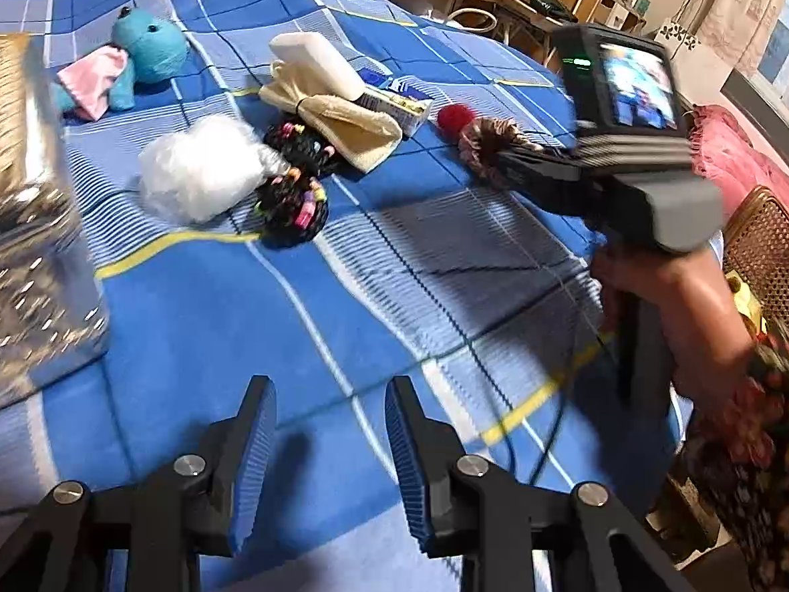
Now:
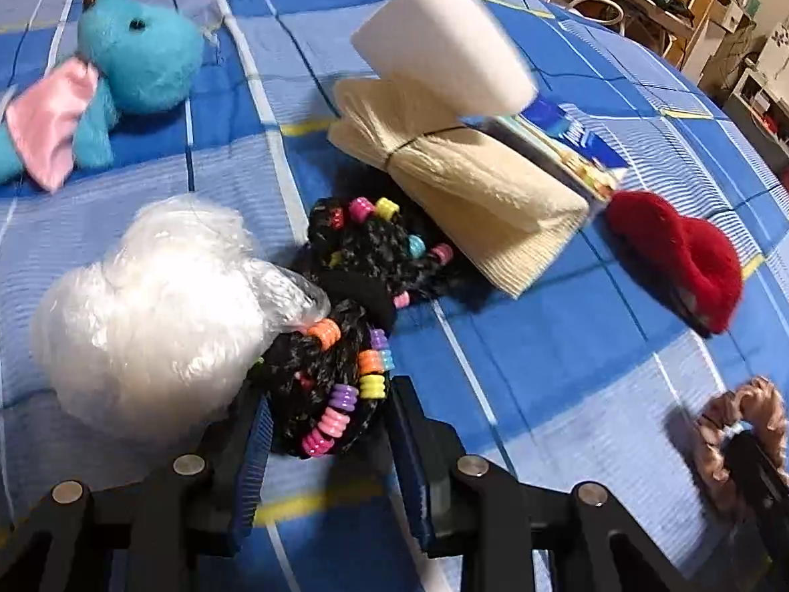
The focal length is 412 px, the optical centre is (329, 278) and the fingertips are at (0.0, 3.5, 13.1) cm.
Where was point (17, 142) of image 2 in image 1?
[72, 91]
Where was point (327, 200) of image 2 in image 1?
[273, 123]
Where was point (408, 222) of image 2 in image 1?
[310, 135]
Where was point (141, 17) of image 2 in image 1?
[154, 23]
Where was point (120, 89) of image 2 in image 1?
[140, 65]
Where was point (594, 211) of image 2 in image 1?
[416, 122]
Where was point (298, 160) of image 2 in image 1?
[244, 106]
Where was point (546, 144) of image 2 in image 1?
[383, 95]
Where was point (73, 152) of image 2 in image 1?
[108, 100]
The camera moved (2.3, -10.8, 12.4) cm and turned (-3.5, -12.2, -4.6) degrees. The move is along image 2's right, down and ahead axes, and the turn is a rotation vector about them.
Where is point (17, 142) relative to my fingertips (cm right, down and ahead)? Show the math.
Same point in image 1: (72, 91)
Lens distortion: large, but it has little effect on this depth
Corrected for the turn = (72, 91) rotated by (3.5, 12.2, 4.6) degrees = (191, 64)
Parallax in x = 191 - 17 = 174 px
Pixels from centre = 191 - 329 = -138 px
Depth = (focal length × move right - pixels from centre × move ahead) / parallax = (412 × 2.3 - (-138) × 12.4) / 174 = (947.6 - (-1711.2)) / 174 = 2658.8 / 174 = 15.3 cm
Right of the camera ≈ -15.5 cm
Down from the camera ≈ -6.8 cm
From the fingertips = (right, down, depth) - fingertips = (-15.5, -6.8, 15.3) - (0.0, 3.5, 13.1) = (-15.5, -10.3, 2.2) cm
Between the fingers? no
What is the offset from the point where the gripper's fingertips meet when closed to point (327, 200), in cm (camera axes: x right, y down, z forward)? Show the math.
Same point in image 1: (273, 123)
Lens distortion: too large to triangulate
Depth ≈ 14.5 cm
Right of the camera = (x - centre x) × depth / focal length = (327 - 329) × 14.5 / 412 = -0.1 cm
Down from the camera = (y - centre y) × depth / focal length = (200 - 278) × 14.5 / 412 = -2.7 cm
From the fingertips = (right, down, depth) - fingertips = (-0.1, -2.7, 14.5) - (0.0, 3.5, 13.1) = (-0.1, -6.2, 1.4) cm
Between the fingers? no
